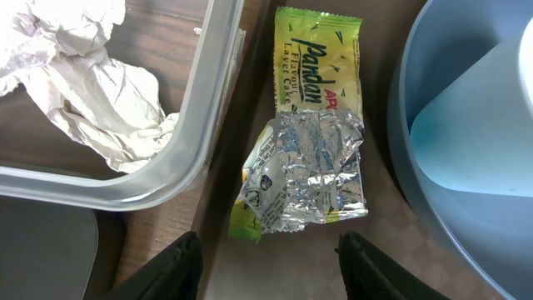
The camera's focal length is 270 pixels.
Input: Is the white tissue less than 5 centimetres from where the fingers end?
Options: No | Yes
Output: No
